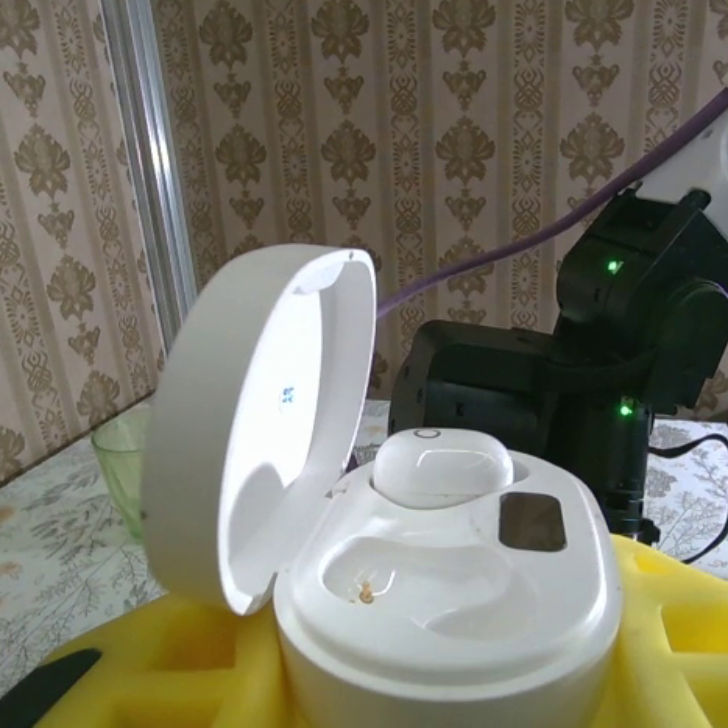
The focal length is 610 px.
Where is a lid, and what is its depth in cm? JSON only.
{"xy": [231, 376], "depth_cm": 5.4}
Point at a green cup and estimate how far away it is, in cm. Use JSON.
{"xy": [117, 440], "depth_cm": 49.2}
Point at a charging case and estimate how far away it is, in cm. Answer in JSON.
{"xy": [471, 611], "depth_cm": 6.3}
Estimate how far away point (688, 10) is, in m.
0.603
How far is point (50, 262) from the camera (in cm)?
64.4
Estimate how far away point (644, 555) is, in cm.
8.1
